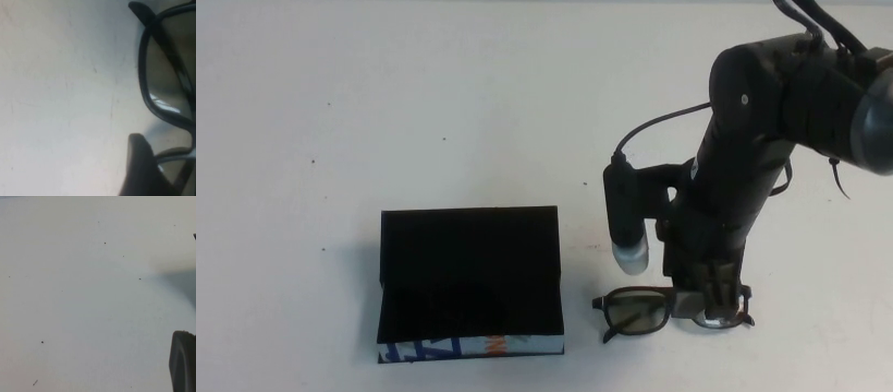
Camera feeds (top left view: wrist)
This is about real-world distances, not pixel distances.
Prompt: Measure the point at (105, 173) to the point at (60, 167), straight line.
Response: about 3.0 cm

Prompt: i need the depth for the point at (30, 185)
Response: about 18.5 cm

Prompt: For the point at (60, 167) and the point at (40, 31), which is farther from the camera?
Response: the point at (60, 167)

